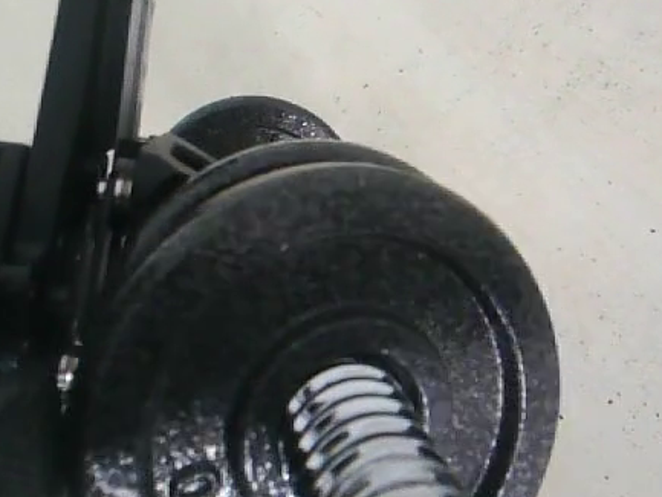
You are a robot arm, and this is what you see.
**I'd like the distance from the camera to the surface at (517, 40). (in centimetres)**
33.0cm

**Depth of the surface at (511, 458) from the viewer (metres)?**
0.125m

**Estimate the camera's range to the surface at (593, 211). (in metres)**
0.291m

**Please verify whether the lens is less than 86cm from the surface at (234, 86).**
yes

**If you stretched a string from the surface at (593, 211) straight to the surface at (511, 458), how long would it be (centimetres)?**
18.9cm

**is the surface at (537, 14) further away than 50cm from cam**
no

